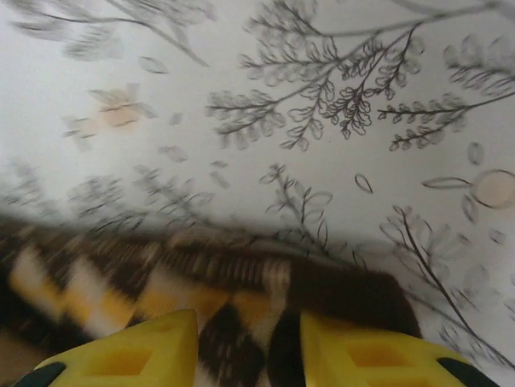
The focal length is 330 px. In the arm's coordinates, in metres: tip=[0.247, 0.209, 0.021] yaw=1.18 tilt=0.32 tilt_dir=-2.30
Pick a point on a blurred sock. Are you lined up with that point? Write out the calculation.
Blurred sock: at (226, 291)
Where the gripper would land: (248, 324)
Error right in the image: about -0.007 m
Error up in the image: about 0.009 m
Image right, in the arm's axes = (cos(yaw), sin(yaw)) = (cos(1.18), sin(1.18)) = (0.381, 0.925)
Image up, in the arm's axes = (-sin(yaw), cos(yaw)) = (-0.925, 0.381)
Move = error right * image right + error up * image up = -0.007 * (0.381, 0.925) + 0.009 * (-0.925, 0.381) = (-0.011, -0.003) m
Goal = tip + move = (0.247, 0.209) + (-0.011, -0.003) = (0.236, 0.206) m
Distance to move = sqrt((-0.011)^2 + (-0.003)^2) = 0.011 m
Lined up (within 0.02 m)? 0.011 < 0.02, so yes
